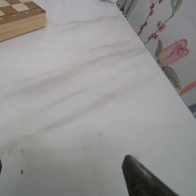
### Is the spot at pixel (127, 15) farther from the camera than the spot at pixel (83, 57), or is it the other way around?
The spot at pixel (127, 15), it's more distant.

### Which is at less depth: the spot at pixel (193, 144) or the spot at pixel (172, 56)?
The spot at pixel (193, 144) is the nearer one.

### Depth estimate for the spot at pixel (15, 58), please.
Close to 17.8 centimeters.

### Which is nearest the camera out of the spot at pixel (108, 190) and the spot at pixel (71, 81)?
I'd say the spot at pixel (108, 190).

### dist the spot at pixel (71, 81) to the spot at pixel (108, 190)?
Around 13.8 centimeters, point to point.

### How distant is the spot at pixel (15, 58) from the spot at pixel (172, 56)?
Around 36.6 centimeters, point to point.

